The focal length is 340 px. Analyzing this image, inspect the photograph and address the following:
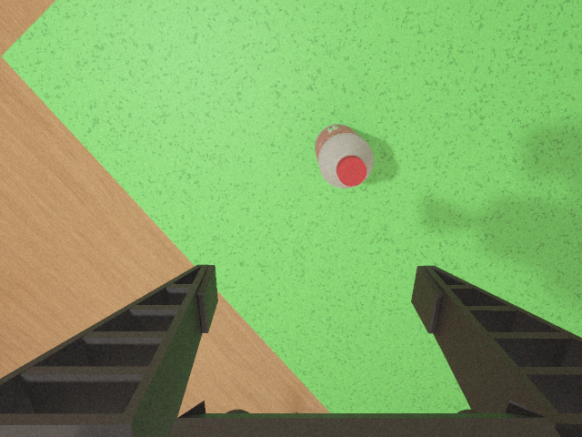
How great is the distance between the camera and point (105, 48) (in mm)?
444

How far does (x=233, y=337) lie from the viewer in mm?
1477

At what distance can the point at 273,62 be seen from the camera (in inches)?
17.61

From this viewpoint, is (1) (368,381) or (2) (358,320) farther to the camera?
(1) (368,381)

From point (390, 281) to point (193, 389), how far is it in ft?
4.514

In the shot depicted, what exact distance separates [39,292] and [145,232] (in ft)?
1.793

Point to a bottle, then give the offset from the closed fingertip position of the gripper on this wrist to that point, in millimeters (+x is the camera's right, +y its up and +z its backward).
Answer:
(343,157), offset (47, 87, -245)

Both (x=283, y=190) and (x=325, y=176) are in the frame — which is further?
(x=283, y=190)

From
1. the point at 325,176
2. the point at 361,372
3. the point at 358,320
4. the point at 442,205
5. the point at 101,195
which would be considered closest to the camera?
the point at 325,176

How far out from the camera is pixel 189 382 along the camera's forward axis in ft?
5.176

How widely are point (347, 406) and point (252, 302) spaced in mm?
300

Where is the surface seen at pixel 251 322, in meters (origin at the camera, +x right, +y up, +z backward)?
(-0.069, -0.182, -0.604)

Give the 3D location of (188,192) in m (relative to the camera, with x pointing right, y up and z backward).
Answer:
(-0.153, 0.039, -0.515)

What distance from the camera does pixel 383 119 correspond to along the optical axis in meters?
0.472

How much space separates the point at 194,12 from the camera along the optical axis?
0.427 m

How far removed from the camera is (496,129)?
0.476 m

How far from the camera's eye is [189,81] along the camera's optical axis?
457 mm

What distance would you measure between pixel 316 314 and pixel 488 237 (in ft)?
0.991
